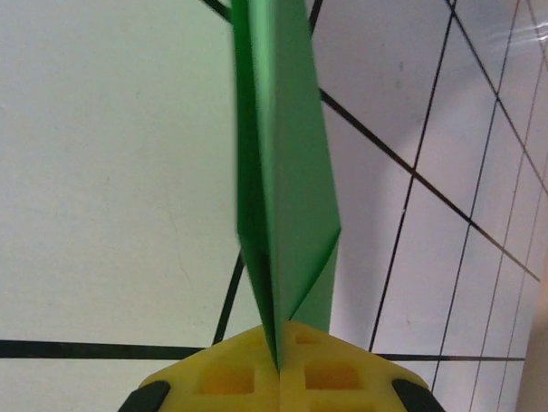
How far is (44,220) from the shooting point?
0.260 feet

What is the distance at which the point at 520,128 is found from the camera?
12.93 inches

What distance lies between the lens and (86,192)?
0.09 m

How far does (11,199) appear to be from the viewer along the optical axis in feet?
0.24

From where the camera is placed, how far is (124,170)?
90mm

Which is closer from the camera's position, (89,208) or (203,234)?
(89,208)

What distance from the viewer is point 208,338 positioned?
11.3 centimetres

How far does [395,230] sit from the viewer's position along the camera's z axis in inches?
7.39

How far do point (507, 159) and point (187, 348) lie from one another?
0.32 meters

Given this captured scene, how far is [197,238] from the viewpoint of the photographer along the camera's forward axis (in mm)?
107

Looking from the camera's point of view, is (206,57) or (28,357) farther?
(206,57)

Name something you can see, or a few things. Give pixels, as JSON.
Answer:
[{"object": "bright green paper", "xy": [283, 162]}]

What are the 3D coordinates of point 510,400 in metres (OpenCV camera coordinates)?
(0.276, 0.227, 0.414)

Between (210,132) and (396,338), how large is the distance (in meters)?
0.16

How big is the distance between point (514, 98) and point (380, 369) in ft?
1.08

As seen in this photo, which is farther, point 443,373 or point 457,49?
point 443,373

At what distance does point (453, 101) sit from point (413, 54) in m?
0.06

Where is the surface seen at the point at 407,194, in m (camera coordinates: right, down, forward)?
(0.071, -0.006, 0.192)
